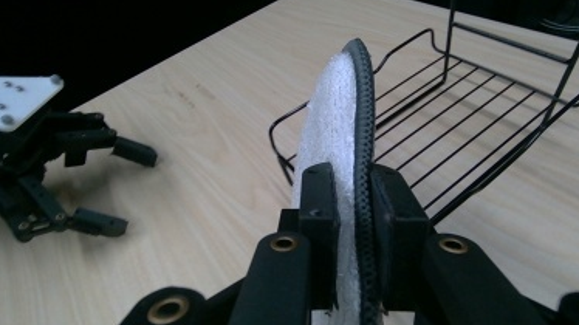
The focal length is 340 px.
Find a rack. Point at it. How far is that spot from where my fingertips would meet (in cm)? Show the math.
Where the fingertips would meet: pixel (341, 185), depth: about 11.2 cm
Rack: pixel (462, 116), depth: about 31.2 cm
Forward = object depth - fingertip depth = 31.2 - 11.2 = 20.0 cm
Right of the fingertips: about 12.8 cm
Down from the fingertips: about -5.2 cm
Straight-line distance = sqrt(forward^2 + right^2 + down^2) = sqrt(20.0^2 + 12.8^2 + (-5.2)^2) = 24.3 cm
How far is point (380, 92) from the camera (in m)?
0.360
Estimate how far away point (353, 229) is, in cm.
8.8
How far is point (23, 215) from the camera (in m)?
0.253
